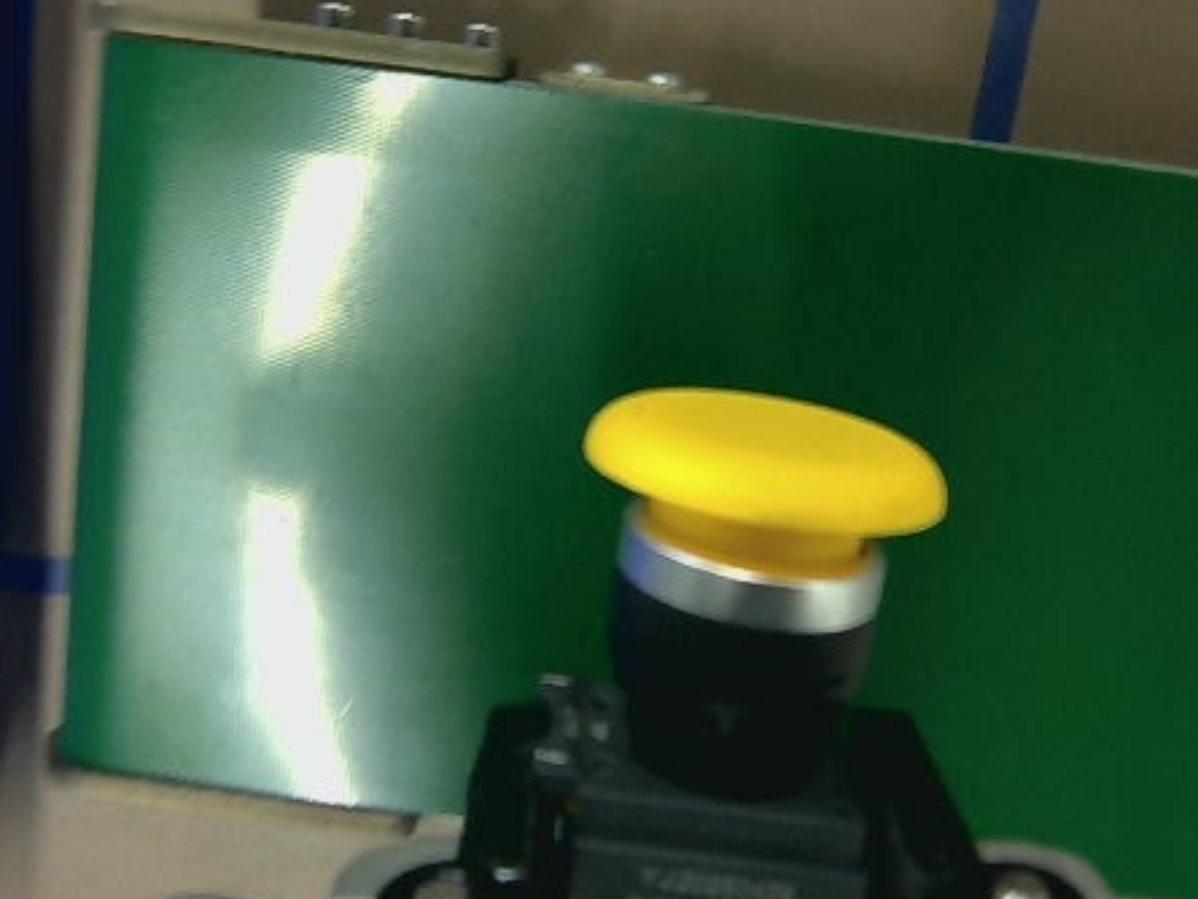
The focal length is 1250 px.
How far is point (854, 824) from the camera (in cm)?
12.9
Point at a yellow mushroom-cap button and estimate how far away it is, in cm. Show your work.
Pixel: (760, 483)
Edges: (586, 448), (939, 519)
Span in the image = sqrt((939 - 586)^2 + (519 - 448)^2) = 360 px
Physical span ≈ 4.2 cm
Distance = focal length * physical span / span in the image = 1250 * 4.2 / 360 = 14.6 cm
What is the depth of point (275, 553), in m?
0.25
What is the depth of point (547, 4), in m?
0.30
